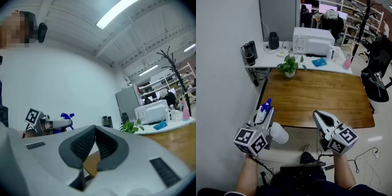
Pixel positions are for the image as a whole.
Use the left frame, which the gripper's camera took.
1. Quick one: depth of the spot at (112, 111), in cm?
~121.5 centimeters
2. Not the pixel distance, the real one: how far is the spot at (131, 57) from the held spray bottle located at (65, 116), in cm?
~280.5 centimeters
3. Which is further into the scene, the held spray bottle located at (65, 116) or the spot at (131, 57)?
the spot at (131, 57)
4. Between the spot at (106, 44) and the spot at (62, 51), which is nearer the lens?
the spot at (62, 51)
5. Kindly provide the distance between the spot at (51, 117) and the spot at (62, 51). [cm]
~123.3 centimeters
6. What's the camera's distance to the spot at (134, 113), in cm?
~111.7 centimeters
